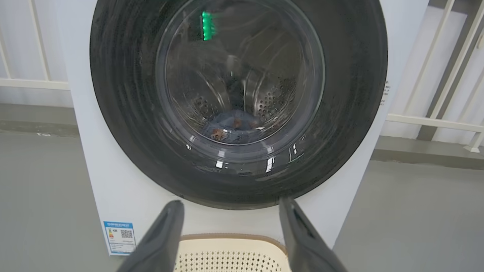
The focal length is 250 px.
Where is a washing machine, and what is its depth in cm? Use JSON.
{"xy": [233, 78], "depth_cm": 47.4}
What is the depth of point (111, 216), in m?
0.558
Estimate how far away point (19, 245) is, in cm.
62.4
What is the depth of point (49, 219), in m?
0.723
